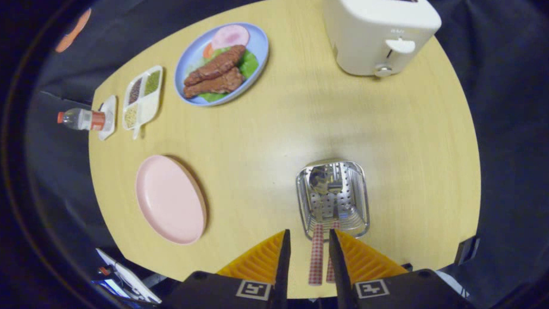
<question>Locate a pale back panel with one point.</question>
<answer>Can't see any pale back panel</answer>
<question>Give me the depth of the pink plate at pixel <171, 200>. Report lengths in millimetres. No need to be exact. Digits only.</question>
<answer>354</answer>
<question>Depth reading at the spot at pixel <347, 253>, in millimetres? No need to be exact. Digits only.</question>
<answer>97</answer>
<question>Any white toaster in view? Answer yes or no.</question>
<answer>Yes</answer>
